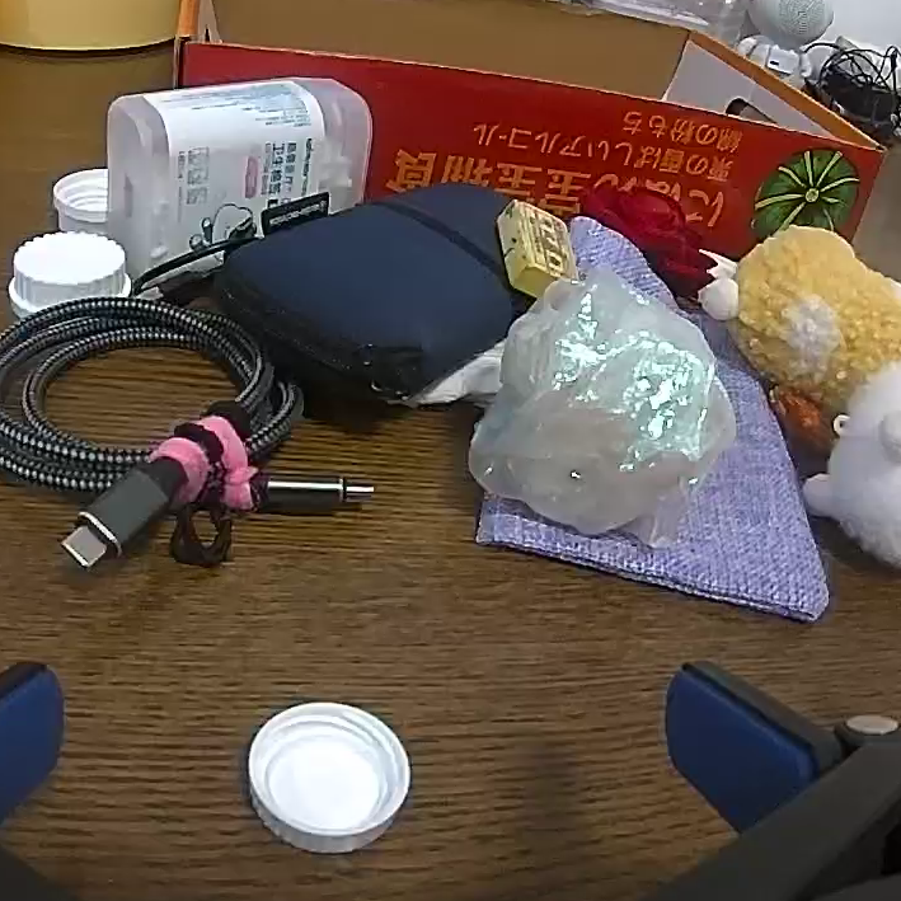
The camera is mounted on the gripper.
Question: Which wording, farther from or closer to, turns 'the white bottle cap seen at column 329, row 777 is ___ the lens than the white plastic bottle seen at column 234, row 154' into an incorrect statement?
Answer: farther from

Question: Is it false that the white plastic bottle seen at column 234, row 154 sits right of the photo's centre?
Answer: yes

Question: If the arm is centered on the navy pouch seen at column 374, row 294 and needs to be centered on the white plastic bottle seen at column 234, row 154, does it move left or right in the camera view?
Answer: left

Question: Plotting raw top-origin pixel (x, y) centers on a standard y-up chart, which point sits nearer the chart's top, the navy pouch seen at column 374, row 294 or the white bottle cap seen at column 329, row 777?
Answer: the white bottle cap

